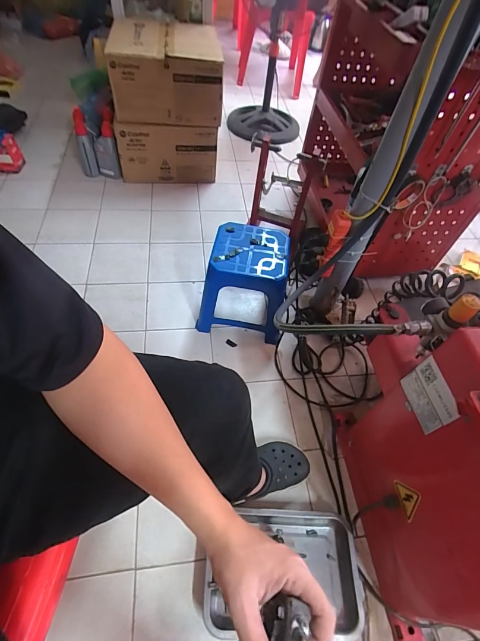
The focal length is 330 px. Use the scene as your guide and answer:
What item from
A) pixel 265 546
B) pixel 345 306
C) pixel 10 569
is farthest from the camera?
pixel 345 306

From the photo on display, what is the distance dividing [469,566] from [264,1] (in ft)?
8.82

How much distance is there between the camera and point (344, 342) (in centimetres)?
109.8

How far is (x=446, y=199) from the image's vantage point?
959mm

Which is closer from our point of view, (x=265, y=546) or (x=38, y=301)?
(x=38, y=301)

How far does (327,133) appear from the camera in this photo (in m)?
1.46

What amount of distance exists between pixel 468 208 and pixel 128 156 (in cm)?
132.1

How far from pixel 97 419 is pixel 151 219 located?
4.080ft

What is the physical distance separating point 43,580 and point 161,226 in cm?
122.5

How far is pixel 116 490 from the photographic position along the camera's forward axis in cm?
36.8

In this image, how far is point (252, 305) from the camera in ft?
3.83

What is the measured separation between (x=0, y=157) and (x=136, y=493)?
1668mm

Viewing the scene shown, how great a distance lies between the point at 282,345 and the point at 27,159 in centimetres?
154.6

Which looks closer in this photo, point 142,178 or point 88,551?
point 88,551

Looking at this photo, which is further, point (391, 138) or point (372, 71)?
point (372, 71)

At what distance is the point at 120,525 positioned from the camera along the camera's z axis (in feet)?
2.43

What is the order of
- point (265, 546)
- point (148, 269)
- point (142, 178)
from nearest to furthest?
point (265, 546)
point (148, 269)
point (142, 178)

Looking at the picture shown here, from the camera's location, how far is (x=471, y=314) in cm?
51.0

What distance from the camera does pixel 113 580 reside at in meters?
0.70

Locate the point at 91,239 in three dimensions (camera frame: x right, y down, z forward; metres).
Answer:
(-0.583, -0.317, 1.317)

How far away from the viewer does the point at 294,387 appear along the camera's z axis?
0.99m

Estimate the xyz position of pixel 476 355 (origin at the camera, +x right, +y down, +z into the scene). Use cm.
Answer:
(32.0, 4.8, 45.4)

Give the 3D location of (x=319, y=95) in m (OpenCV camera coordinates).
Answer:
(0.322, -0.906, 1.348)
